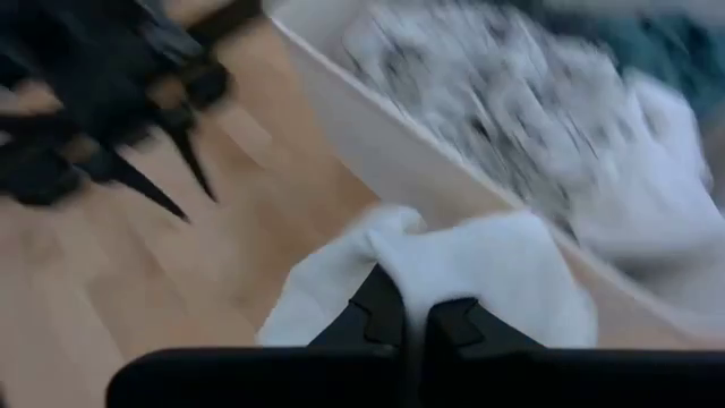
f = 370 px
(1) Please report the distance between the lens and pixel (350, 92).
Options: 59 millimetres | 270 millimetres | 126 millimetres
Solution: 270 millimetres
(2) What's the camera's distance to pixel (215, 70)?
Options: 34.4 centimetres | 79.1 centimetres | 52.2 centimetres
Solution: 34.4 centimetres
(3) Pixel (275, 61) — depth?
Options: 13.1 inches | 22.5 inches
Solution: 22.5 inches
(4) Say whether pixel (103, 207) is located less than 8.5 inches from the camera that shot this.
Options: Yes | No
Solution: No
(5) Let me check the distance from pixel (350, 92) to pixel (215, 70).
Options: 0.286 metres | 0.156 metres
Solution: 0.156 metres
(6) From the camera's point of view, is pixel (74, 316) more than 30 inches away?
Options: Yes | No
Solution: No
